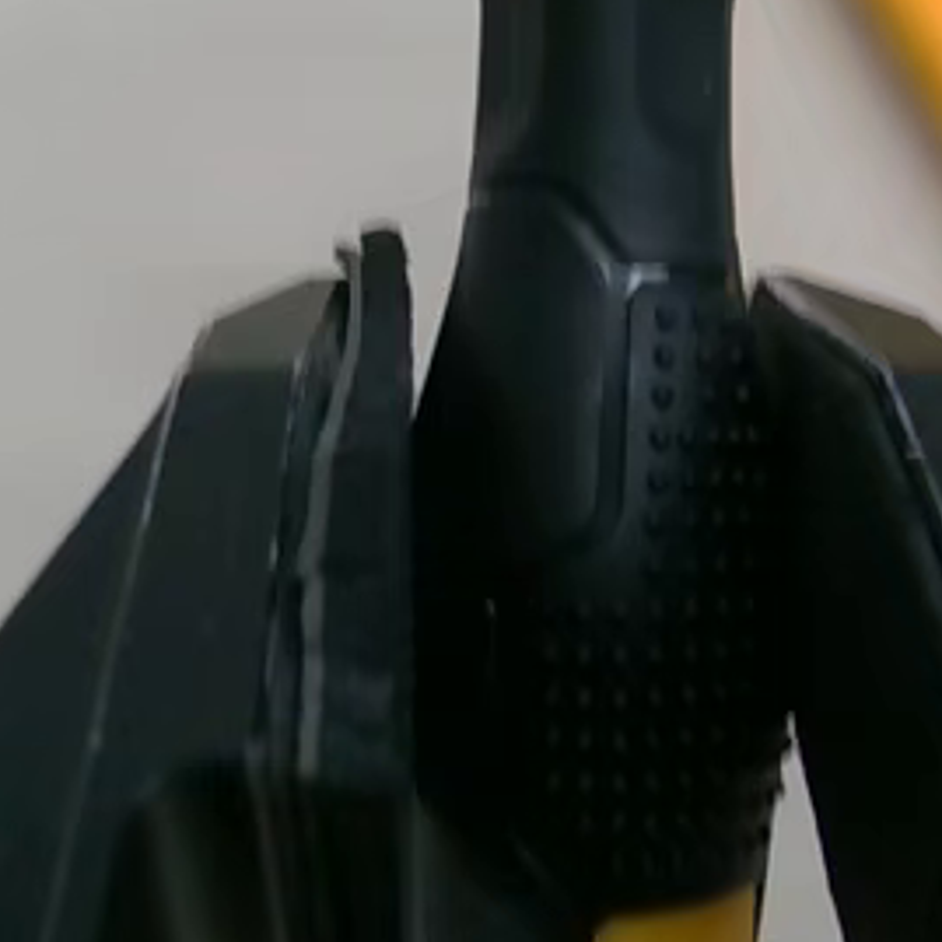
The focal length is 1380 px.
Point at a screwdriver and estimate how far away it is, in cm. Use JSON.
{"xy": [593, 705], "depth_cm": 7.7}
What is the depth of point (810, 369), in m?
0.079
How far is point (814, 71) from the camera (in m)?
0.182
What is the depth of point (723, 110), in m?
0.095
